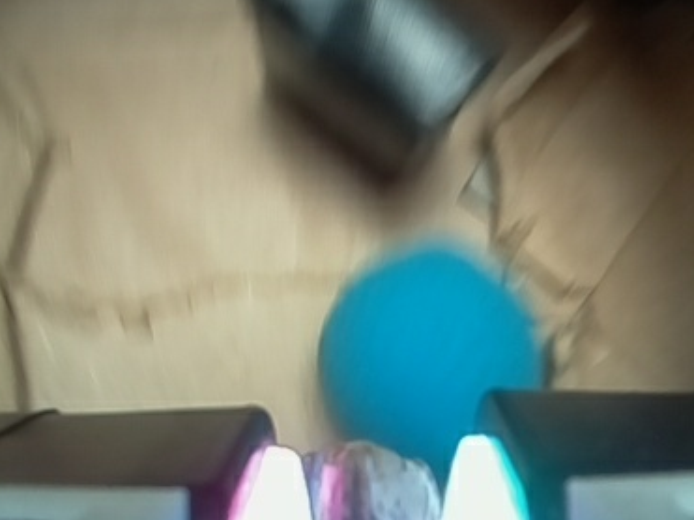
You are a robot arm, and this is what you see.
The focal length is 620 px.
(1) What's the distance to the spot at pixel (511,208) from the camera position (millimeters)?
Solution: About 144 mm.
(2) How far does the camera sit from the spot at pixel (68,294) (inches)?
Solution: About 5.0 in.
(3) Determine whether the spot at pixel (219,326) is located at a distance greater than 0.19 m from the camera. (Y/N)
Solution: N.
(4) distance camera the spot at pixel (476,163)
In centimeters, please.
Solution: About 14.7 cm.
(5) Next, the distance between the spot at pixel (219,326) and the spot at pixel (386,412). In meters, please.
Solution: About 0.041 m.
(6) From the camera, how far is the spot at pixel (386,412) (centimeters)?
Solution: About 10.9 cm.
